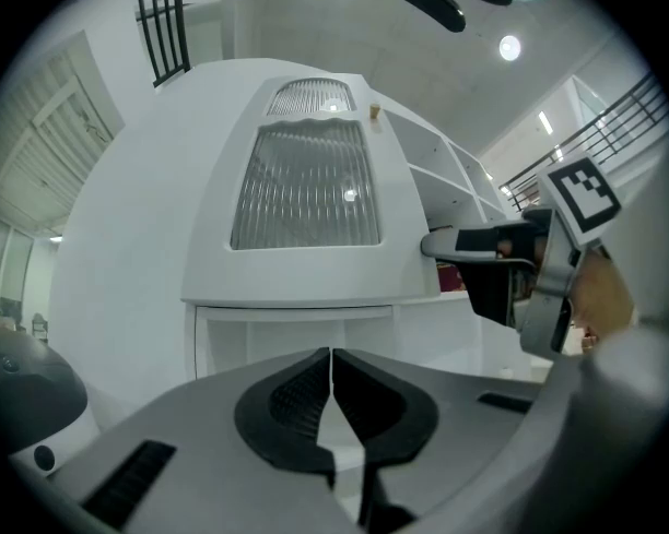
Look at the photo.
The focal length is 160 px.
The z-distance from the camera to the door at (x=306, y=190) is 0.210 m.
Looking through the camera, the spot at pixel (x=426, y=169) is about 0.626 m away.
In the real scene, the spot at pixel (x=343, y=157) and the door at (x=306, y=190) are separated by 0.079 m, point to point.
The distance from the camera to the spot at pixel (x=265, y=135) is 0.236 m.
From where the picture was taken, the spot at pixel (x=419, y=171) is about 0.372 m away.
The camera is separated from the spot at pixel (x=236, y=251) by 0.175 m.
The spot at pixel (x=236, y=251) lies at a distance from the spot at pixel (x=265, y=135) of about 0.227 m.
